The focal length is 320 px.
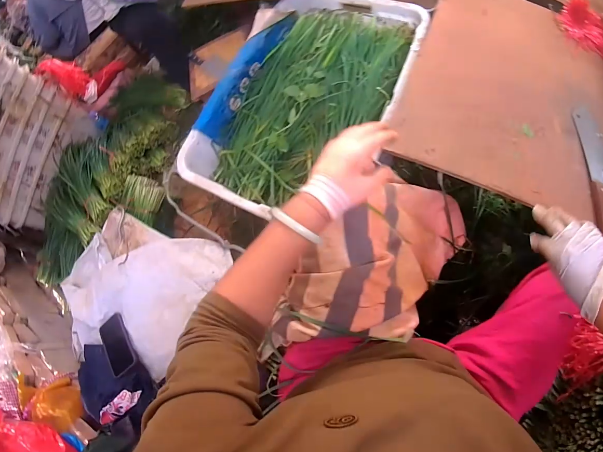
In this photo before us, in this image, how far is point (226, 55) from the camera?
0.940 metres

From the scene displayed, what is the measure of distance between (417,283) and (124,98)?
4.726 ft

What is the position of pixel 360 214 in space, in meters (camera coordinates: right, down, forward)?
(0.086, -0.017, 0.460)

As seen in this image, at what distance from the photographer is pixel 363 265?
1.480ft

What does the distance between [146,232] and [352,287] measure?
1.721 ft

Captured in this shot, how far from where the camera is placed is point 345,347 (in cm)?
44.8

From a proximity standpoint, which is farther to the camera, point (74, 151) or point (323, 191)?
point (74, 151)

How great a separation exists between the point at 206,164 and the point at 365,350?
621mm

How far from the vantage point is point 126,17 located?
0.938 metres

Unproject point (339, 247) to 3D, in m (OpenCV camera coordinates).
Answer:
(0.053, 0.030, 0.452)

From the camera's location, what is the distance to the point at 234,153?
0.821m

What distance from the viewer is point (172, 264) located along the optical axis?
657mm

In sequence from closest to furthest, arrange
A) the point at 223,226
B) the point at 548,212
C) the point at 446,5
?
the point at 548,212 < the point at 446,5 < the point at 223,226

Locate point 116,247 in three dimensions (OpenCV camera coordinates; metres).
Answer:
(-0.484, 0.063, 0.738)

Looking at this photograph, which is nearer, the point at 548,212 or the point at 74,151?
the point at 548,212

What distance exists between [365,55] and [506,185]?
50.8 cm

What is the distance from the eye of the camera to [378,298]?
1.513 ft

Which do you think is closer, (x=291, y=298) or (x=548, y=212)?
(x=548, y=212)

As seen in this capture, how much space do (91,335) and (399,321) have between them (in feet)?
2.419

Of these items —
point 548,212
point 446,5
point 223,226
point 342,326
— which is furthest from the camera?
point 223,226

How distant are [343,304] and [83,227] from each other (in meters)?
1.013

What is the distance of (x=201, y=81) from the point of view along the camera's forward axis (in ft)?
3.100

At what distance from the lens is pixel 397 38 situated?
712 mm
